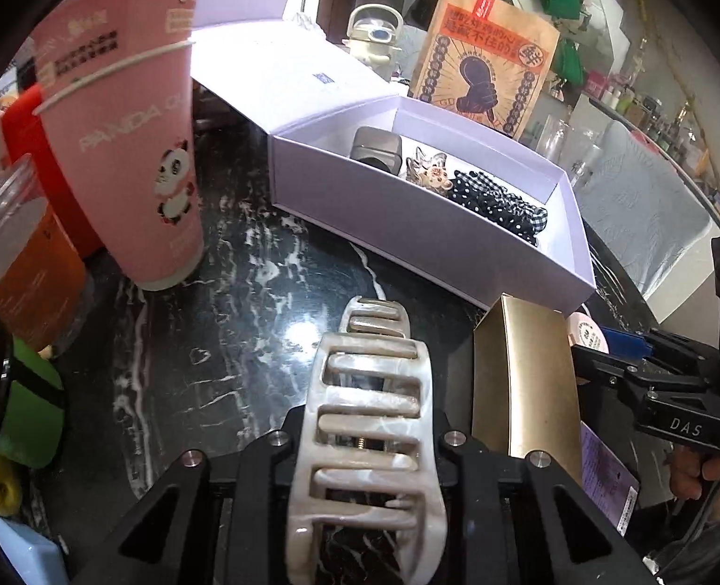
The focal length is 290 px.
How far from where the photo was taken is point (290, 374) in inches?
5.24

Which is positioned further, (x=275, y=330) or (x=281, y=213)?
(x=281, y=213)

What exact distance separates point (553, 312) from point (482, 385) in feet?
0.190

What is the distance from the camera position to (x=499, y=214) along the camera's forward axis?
0.685 ft

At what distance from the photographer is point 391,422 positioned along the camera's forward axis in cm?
6.7

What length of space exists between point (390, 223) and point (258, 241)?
0.088 meters

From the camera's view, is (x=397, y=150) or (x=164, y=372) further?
(x=397, y=150)

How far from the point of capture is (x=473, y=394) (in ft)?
0.456

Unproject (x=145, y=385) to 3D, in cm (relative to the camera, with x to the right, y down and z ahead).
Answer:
(-11.2, 4.6, 11.3)

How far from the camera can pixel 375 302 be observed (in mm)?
136

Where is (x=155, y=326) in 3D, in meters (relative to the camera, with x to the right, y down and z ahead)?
(-0.118, 0.018, 0.134)

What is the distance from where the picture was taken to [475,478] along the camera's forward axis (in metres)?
0.058

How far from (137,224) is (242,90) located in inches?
5.25

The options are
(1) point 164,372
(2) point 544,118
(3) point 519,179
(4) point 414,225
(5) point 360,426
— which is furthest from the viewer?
(2) point 544,118

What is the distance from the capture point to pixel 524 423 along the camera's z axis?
93mm

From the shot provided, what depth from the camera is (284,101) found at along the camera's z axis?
18.2cm

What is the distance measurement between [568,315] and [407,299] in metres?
0.103

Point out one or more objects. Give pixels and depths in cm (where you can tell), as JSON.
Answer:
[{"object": "lilac box", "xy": [412, 226], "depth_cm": 16.4}, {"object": "pink panda cup", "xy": [130, 156]}]
